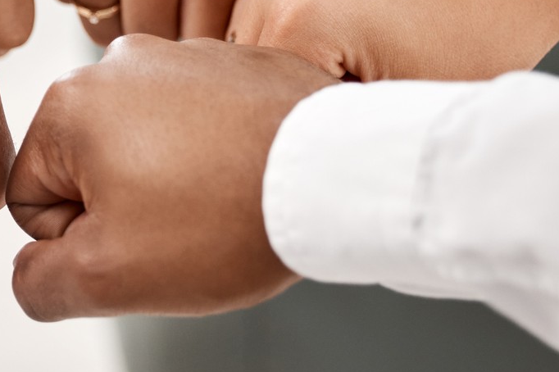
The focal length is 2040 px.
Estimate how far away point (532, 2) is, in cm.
77.6
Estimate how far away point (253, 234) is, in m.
0.703
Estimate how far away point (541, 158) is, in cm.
61.0
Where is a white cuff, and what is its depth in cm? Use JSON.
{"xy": [356, 183], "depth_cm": 65.9}
